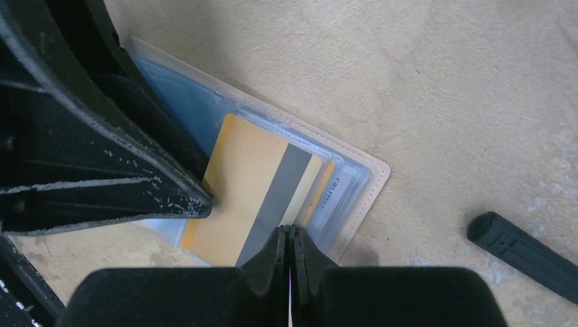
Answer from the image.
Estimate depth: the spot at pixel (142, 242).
0.200 m
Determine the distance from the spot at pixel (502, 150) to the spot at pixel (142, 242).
0.221 m
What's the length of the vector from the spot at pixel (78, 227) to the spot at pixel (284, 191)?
0.092 m
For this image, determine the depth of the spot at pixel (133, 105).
0.135 m
